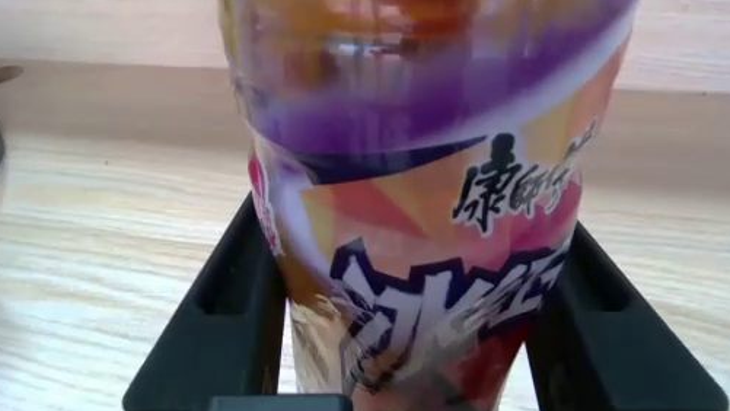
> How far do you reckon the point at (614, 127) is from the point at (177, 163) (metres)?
approximately 0.30 metres
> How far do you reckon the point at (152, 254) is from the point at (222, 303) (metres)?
approximately 0.19 metres
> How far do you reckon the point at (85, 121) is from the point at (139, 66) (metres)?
approximately 0.10 metres
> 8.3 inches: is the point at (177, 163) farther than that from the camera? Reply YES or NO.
YES
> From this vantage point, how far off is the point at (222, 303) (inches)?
approximately 3 inches
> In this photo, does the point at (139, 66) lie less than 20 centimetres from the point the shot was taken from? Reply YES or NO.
NO
